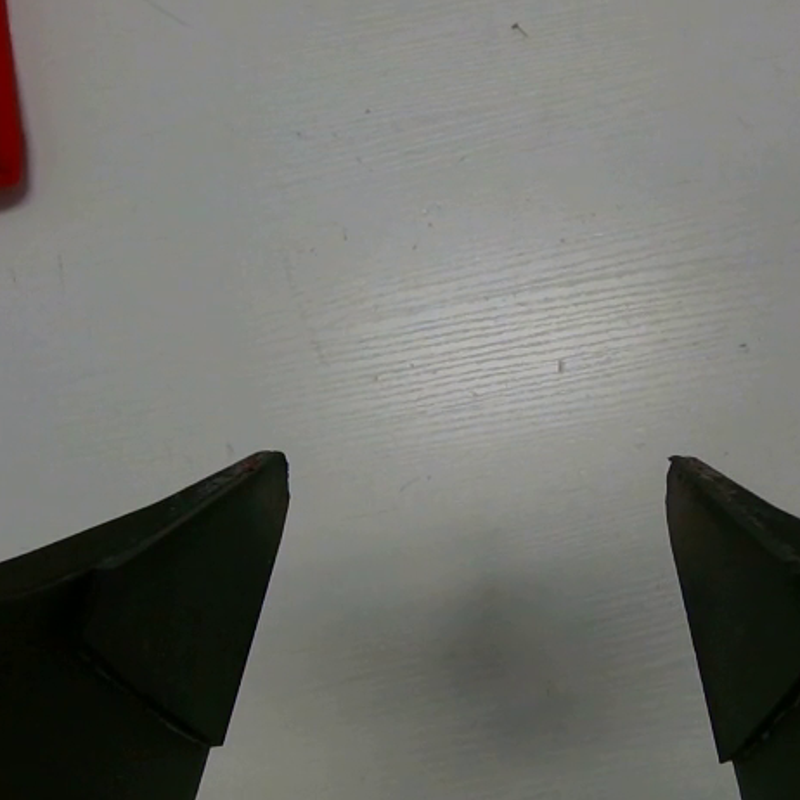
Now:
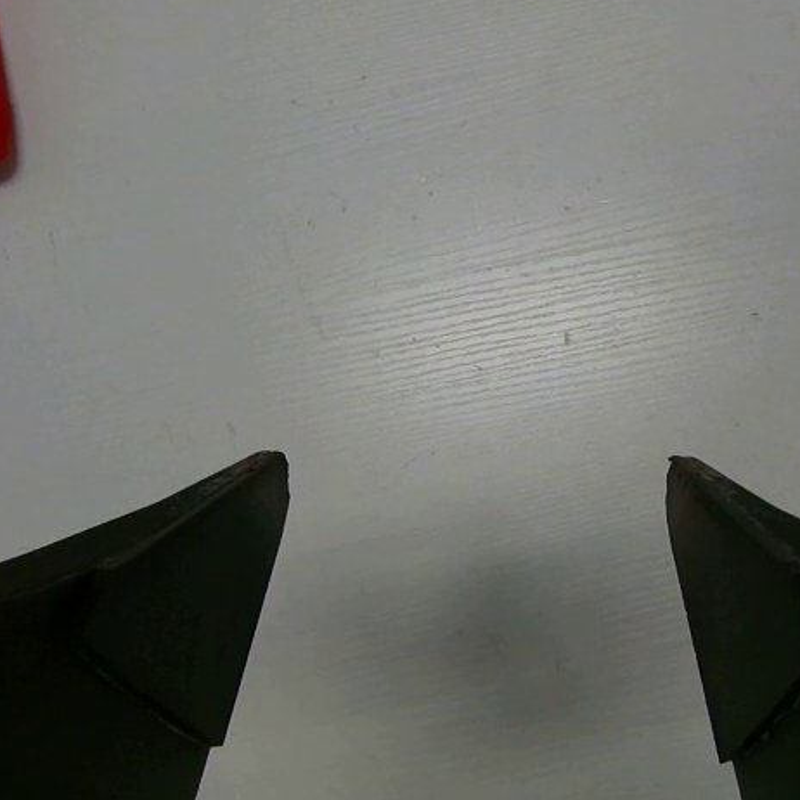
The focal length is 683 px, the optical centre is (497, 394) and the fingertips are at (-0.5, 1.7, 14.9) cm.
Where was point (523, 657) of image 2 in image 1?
[517, 677]
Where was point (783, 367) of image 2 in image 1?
[770, 398]
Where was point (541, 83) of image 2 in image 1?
[538, 120]
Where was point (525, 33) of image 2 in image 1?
[523, 72]
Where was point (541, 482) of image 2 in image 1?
[534, 506]
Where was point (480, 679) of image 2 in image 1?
[475, 698]
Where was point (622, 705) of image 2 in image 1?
[613, 727]
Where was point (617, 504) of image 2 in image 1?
[608, 529]
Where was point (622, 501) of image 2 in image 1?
[613, 526]
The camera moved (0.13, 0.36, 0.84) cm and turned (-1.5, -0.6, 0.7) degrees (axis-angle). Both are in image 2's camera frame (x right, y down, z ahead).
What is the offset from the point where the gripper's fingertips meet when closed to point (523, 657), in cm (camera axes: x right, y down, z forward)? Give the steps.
In image 1: (517, 677)
Lens distortion: small
Without the rotation = (517, 677) rotated by (1.5, 0.6, -0.7) degrees = (527, 656)
Disparity in x = 527 − 523 = 4 px, too small to triangulate
Depth ≈ 31.6 cm
Right of the camera = (x − centre x) × depth / focal length = (523 − 497) × 31.6 / 683 = 1.2 cm
Down from the camera = (y − centre y) × depth / focal length = (657 − 394) × 31.6 / 683 = 12.2 cm
Offset = (right, down, depth) − fingertips = (1.2, 12.2, 31.6) − (-0.5, 1.7, 14.9) = (1.7, 10.5, 16.7) cm
Would closing now pinch that exact spot? no
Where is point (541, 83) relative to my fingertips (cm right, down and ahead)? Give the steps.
In image 1: (538, 120)
Lens distortion: small
Without the rotation = (538, 120) rotated by (1.5, 0.6, -0.7) degrees = (542, 98)
Disparity in y = 98 − 83 = 15 px
Pixels from centre = 98 − 394 = -296 px
Depth = (focal length × move down − pixels from centre × move ahead) / disparity = (683 × 0.36 − (-296) × 0.84) / 15 = (245.88 − (-248.64)) / 15 = 494.52 / 15 = 33.0 cm
Right of the camera = (x − centre x) × depth / focal length = (541 − 497) × 33.0 / 683 = 2.1 cm
Down from the camera = (y − centre y) × depth / focal length = (83 − 394) × 33.0 / 683 = -15.0 cm
Offset = (right, down, depth) − fingertips = (2.1, -15.0, 33.0) − (-0.5, 1.7, 14.9) = (2.6, -16.7, 18.1) cm
Would closing now pinch that exact spot? no
